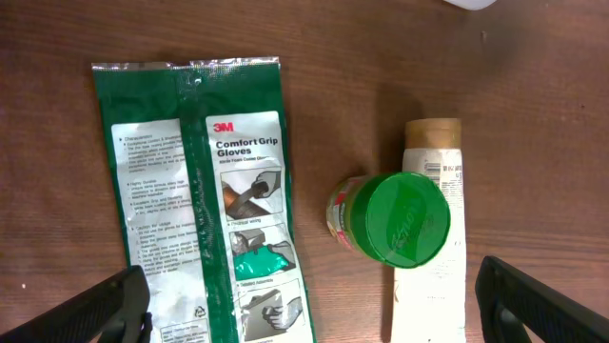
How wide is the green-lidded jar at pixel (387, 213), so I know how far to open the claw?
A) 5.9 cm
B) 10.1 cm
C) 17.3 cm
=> A
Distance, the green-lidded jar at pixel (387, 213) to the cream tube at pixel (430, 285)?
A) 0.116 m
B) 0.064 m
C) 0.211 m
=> A
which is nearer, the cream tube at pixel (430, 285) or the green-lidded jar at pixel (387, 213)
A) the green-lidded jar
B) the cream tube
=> A
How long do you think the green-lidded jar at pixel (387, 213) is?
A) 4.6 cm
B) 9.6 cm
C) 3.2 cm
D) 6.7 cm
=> B
